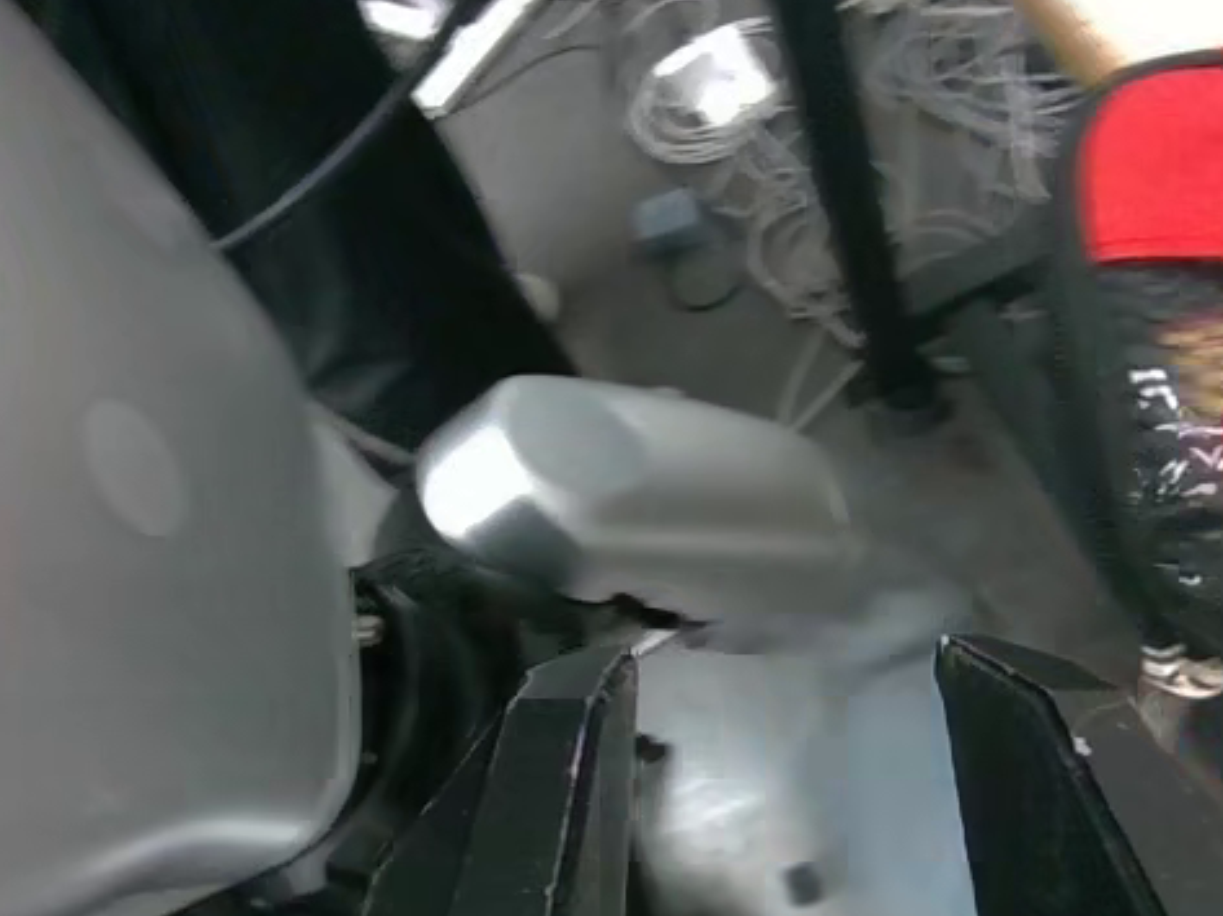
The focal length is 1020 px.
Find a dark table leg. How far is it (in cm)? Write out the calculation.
Position in the image: (854, 187)
Opposite edges: (817, 195), (880, 179)
Span in pixels = sqrt((880 - 817)**2 + (195 - 179)**2) = 65 px
Actual span ~ 6.2 cm
Depth = focal length * actual span / span in pixels = 1020 * 6.2 / 65 = 97.3 cm
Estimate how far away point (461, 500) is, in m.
0.325
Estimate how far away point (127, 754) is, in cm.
14.2
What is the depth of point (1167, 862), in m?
0.065
